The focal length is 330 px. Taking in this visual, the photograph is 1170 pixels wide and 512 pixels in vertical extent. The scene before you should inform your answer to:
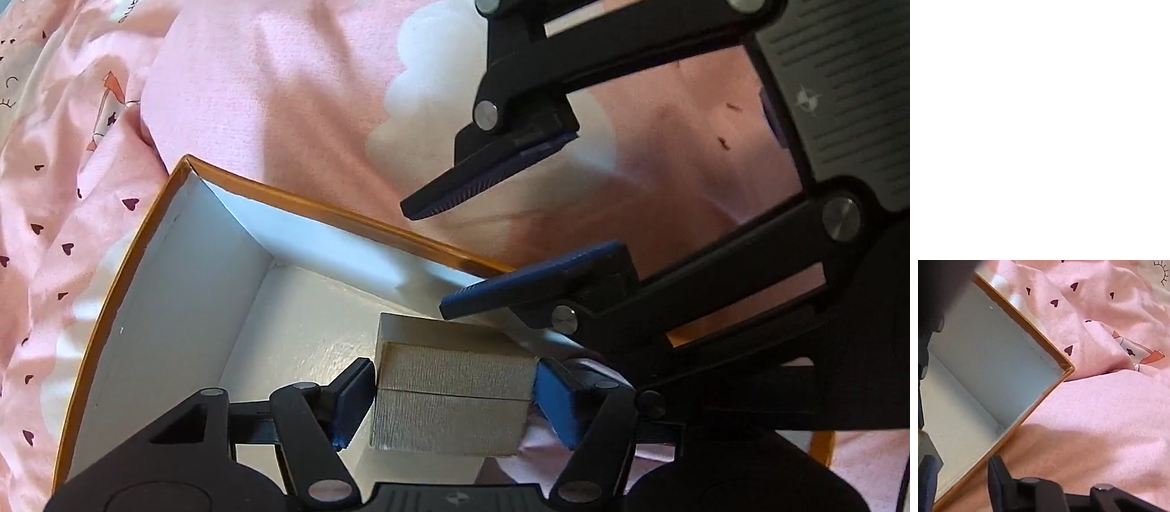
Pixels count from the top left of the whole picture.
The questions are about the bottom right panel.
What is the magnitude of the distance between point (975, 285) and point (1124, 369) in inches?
9.46

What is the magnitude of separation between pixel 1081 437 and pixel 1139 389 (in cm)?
10.0

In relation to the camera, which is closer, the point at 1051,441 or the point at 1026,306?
the point at 1051,441

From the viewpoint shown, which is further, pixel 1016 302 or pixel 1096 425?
pixel 1016 302

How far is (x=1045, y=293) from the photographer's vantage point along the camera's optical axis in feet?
1.330

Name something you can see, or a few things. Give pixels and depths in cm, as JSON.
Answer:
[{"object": "pink patterned bedspread", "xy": [1150, 396], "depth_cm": 32.2}]

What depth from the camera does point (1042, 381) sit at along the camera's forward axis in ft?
0.824

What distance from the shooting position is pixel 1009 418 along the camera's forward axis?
0.964ft

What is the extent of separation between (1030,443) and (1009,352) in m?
0.073

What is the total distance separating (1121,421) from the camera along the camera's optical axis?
28.1cm

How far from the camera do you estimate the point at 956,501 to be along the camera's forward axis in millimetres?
213

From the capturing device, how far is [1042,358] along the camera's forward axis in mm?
245

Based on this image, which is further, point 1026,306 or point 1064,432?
point 1026,306

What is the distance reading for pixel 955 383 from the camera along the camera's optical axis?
0.306 metres

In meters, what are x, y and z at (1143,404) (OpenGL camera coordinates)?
(0.094, -0.017, -0.307)

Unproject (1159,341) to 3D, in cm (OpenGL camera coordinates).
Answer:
(17.5, 6.4, -47.9)

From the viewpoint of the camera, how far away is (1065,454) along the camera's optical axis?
25.1 cm
